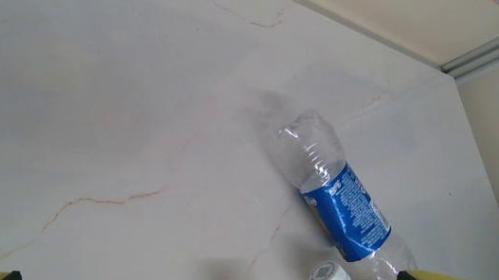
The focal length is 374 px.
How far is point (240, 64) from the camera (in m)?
0.39
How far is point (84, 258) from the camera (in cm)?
24.4
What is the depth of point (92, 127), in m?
0.28
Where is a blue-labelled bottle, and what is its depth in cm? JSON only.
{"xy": [342, 210], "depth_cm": 32.6}
